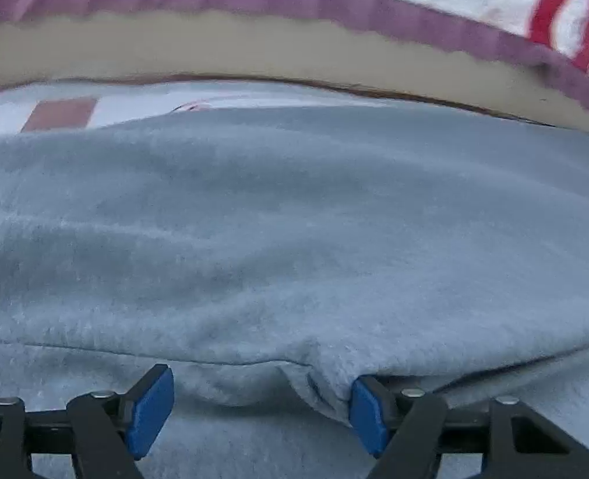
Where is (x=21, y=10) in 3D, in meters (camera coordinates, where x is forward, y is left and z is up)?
(0.359, 0.282, 0.258)

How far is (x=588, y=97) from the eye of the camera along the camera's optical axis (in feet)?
1.85

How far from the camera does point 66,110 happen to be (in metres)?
0.43

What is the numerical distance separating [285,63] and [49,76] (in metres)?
0.27

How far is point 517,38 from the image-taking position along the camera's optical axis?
48.6cm

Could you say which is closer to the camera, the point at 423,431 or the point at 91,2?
the point at 423,431

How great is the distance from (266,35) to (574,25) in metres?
0.43

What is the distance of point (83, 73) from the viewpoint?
0.43 m

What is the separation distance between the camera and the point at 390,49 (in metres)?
0.48

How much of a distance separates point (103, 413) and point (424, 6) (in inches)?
20.46

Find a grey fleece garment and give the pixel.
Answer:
(247, 238)

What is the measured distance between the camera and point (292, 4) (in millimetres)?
428

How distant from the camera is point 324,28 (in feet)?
1.49

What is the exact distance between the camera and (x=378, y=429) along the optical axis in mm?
100

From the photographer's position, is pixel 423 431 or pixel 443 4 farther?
pixel 443 4

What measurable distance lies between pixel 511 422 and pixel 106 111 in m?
0.47

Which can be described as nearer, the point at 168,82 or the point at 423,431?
the point at 423,431

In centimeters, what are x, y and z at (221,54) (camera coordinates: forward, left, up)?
(45.6, 7.7, 20.8)
